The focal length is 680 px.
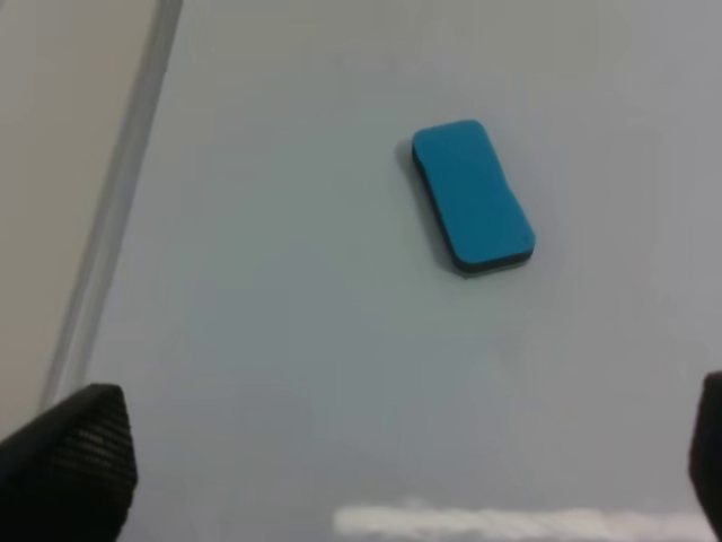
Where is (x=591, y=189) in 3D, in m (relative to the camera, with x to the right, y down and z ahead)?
(0.146, -0.049, 0.434)

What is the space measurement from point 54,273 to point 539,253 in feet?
0.951

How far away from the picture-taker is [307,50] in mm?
501

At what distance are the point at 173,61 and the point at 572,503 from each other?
0.390 m

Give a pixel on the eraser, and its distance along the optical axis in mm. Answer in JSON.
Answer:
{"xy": [472, 195], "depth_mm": 425}

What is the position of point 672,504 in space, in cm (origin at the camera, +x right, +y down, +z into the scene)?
(15.1, 11.4, 33.3)

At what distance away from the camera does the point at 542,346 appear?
38.3cm

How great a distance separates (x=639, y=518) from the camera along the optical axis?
0.329 meters

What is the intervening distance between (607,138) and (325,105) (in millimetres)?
189

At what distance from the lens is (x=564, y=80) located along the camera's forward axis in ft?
1.571

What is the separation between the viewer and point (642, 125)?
458 millimetres

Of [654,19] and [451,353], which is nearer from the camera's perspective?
[451,353]

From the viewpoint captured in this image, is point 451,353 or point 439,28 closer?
point 451,353

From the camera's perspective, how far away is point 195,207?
0.432 meters

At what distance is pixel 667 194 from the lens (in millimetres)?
431

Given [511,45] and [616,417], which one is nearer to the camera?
[616,417]

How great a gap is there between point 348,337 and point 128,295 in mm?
130

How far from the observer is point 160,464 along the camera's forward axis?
34.5 cm
